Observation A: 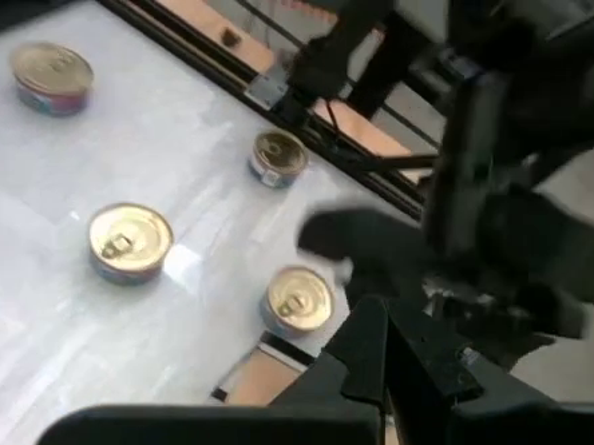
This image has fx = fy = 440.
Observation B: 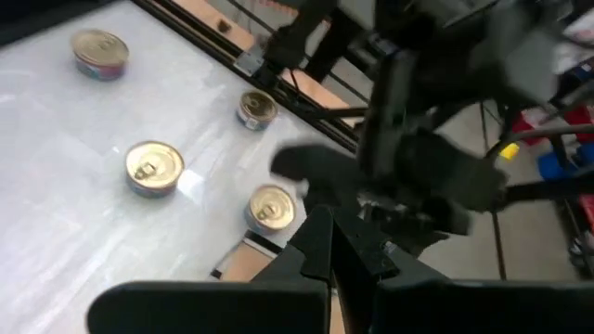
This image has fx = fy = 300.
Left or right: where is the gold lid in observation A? left
